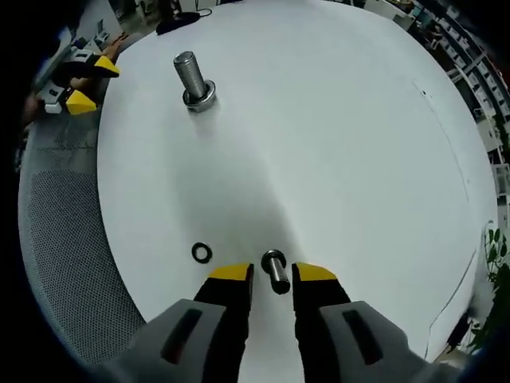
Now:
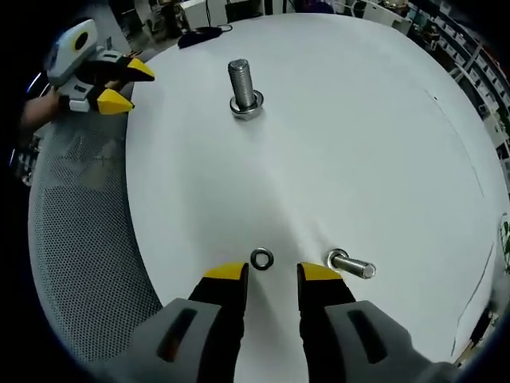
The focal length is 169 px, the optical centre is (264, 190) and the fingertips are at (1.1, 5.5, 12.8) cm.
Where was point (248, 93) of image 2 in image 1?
[198, 84]
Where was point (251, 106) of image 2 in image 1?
[202, 97]
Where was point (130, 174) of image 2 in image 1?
[100, 169]
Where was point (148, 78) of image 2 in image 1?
[114, 75]
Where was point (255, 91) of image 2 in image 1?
[208, 81]
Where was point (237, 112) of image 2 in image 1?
[187, 104]
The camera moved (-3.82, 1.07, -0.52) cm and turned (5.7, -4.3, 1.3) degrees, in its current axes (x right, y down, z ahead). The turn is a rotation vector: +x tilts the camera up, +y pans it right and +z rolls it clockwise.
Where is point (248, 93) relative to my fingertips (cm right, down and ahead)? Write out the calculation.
Match in image 1: (198, 84)
Lens distortion: too large to triangulate
Depth by eye ≈ 14.5 cm
Right of the camera ≈ -1.6 cm
Down from the camera ≈ -9.4 cm
From the fingertips = (right, down, depth) − fingertips = (-1.6, -9.4, 14.5) − (1.1, 5.5, 12.8) = (-2.7, -14.9, 1.7) cm
Between the fingers? no
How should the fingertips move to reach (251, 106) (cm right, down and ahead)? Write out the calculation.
Match in image 1: (202, 97)
Lens distortion: too large to triangulate
Depth by eye ≈ 15.8 cm
Right of the camera ≈ -1.3 cm
Down from the camera ≈ -8.6 cm
From the fingertips = (right, down, depth) − fingertips = (-1.3, -8.6, 15.8) − (1.1, 5.5, 12.8) = (-2.4, -14.1, 3.0) cm
Between the fingers? no
